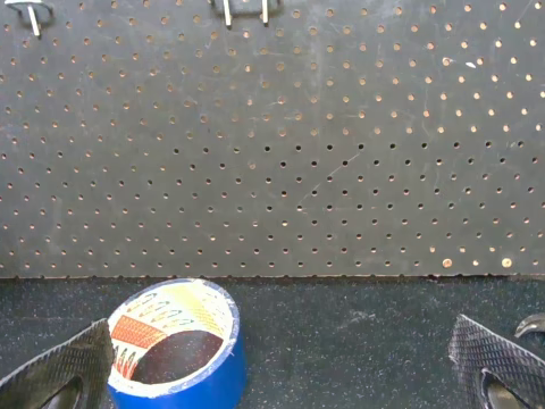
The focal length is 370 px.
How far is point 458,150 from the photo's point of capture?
28.8 centimetres

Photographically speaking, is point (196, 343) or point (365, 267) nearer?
point (196, 343)

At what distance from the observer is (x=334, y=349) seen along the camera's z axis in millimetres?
269

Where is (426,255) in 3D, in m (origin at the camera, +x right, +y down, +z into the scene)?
(0.133, 0.044, 0.317)

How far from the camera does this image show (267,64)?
0.929 ft

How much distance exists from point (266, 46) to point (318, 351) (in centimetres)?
22.9

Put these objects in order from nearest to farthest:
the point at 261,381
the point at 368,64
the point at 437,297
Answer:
the point at 261,381, the point at 368,64, the point at 437,297

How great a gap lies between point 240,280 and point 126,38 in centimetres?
22.0

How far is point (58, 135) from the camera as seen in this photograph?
12.52 inches

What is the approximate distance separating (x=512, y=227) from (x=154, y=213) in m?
0.305

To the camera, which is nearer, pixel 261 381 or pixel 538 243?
pixel 261 381

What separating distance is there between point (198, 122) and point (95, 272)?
0.174m

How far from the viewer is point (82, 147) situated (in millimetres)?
319

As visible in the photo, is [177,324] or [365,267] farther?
[365,267]

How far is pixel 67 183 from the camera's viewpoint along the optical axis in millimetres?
329

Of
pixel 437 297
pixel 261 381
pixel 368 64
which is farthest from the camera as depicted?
pixel 437 297

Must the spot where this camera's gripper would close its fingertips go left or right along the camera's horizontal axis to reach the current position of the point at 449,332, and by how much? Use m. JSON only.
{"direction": "right", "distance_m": 0.129}

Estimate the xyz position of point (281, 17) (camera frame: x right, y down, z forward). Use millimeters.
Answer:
(6, -136, 271)

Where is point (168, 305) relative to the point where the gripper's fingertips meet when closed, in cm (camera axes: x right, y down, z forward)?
(-7.7, 4.0, 16.7)

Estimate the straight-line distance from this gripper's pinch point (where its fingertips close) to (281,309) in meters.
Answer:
0.213

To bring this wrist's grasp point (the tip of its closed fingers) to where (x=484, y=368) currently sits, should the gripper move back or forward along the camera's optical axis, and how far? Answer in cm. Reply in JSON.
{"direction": "back", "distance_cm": 1.8}

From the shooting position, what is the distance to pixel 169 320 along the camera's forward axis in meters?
0.274

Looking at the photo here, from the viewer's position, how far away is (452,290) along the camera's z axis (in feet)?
1.019

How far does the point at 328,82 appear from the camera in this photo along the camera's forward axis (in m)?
0.282

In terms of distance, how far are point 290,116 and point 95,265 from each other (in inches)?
8.84

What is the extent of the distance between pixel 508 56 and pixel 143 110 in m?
0.280

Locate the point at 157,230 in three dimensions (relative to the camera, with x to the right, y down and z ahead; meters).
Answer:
(-0.102, 0.023, 0.333)
